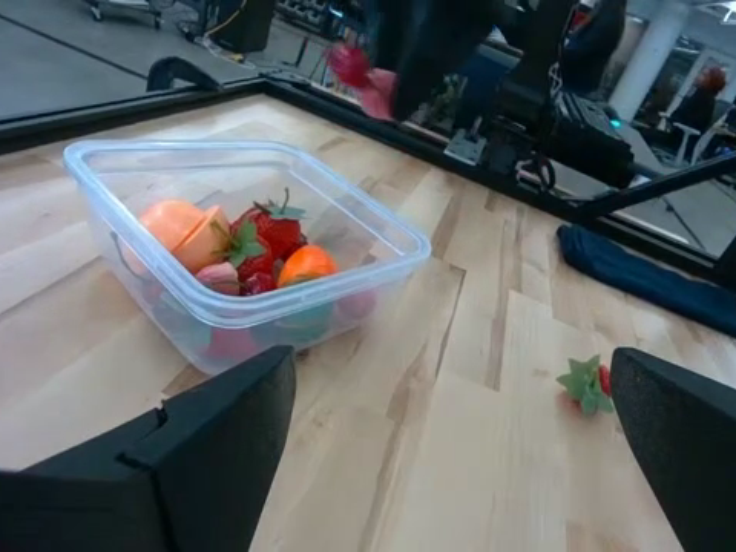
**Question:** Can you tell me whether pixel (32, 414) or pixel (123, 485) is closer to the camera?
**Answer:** pixel (123, 485)

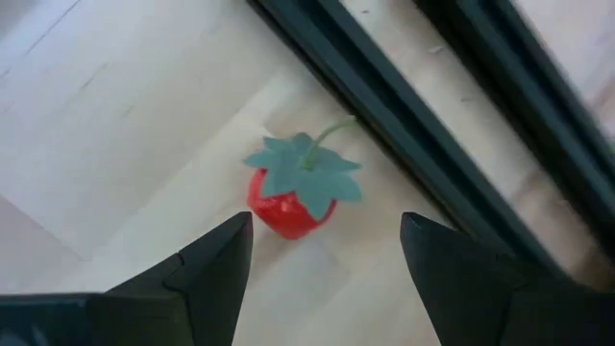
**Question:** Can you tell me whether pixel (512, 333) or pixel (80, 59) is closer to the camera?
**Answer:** pixel (512, 333)

